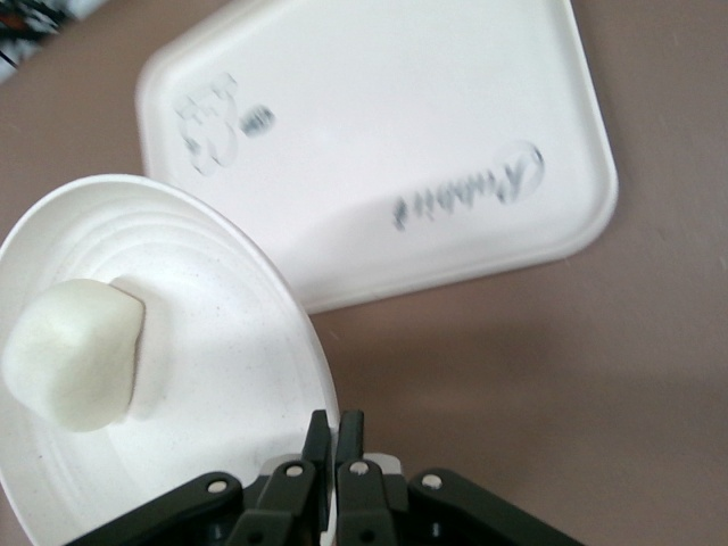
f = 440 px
Query: How much deeper does the spot at pixel column 382, row 365 sit in the image than the spot at pixel column 528, row 230? Tell me briefly.
Result: It's 4.0 cm deeper.
Query: From the camera, how far is the spot at pixel column 653, row 512? Tell me briefly.
Result: About 20.6 cm from the camera.
Query: The spot at pixel column 273, row 465 — depth? Tell me briefly.
Result: It's about 13.2 cm away.
Query: How far are the spot at pixel column 634, row 408 and the spot at pixel column 382, row 365 from each other? Tell me briefly.
Result: Close to 13.1 cm.
